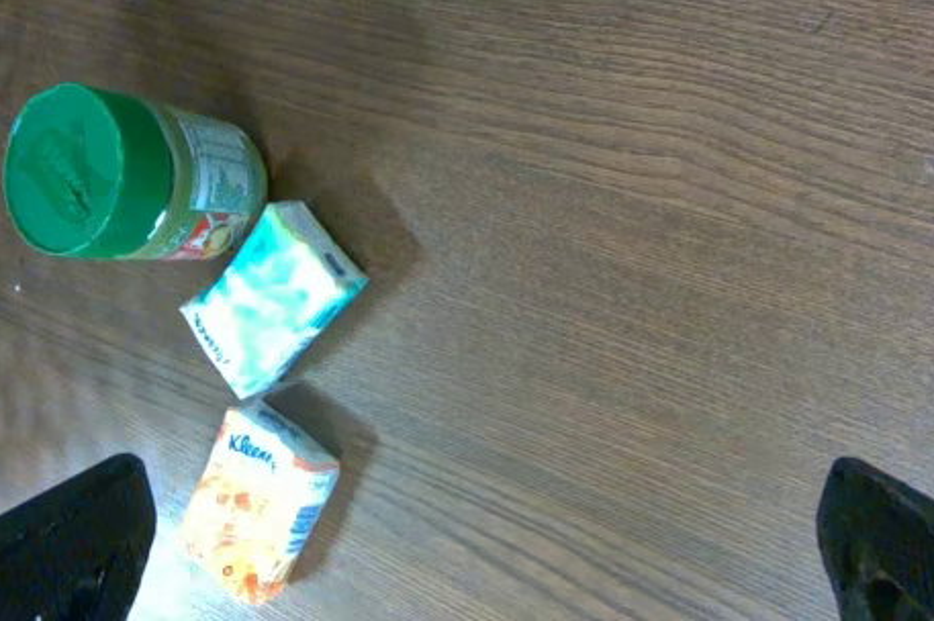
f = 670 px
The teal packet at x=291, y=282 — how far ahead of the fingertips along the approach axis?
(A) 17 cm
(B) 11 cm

A

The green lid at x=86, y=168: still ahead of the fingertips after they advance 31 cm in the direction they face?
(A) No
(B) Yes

A

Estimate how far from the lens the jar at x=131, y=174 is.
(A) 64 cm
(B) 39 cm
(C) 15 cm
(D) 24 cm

D

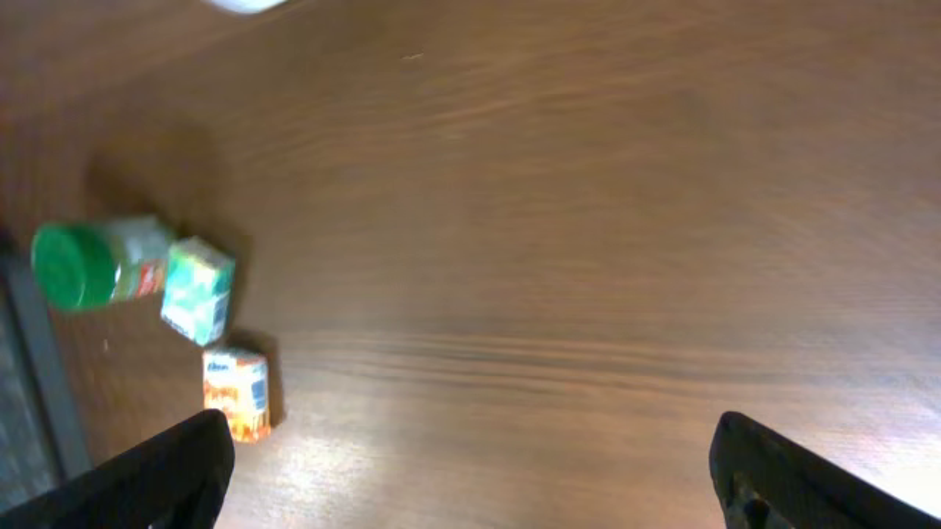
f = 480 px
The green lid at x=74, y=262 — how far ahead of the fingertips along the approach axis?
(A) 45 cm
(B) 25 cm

B

